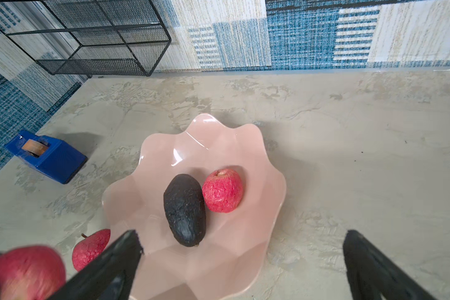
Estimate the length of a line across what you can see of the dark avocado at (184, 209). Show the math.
True span ≈ 5.0 cm
Edge pixels: (165, 214), (204, 206)
Span in pixels = √((204 - 165)² + (214 - 206)²) = 40 px
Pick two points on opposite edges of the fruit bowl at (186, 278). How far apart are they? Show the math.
True span ≈ 23.8 cm
Edge pixels: (165, 134), (232, 295)
Span in pixels = √((232 - 165)² + (295 - 134)²) = 174 px
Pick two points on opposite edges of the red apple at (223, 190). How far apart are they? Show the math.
True span ≈ 5.3 cm
Edge pixels: (203, 194), (242, 187)
Span in pixels = √((242 - 203)² + (194 - 187)²) = 40 px
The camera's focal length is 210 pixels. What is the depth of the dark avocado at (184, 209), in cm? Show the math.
Distance = focal length · true span / span in pixels = 210 · 5.0 / 40 = 26.2 cm
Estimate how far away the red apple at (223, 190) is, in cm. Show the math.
Distance = focal length · true span / span in pixels = 210 · 5.3 / 40 = 27.8 cm
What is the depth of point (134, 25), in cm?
47.3
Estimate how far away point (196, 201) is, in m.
0.28
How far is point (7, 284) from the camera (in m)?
0.14
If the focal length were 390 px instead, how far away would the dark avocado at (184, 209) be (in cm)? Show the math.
Distance = focal length · true span / span in pixels = 390 · 5.0 / 40 = 48.8 cm
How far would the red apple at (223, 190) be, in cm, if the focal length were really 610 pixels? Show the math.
Distance = focal length · true span / span in pixels = 610 · 5.3 / 40 = 80.8 cm
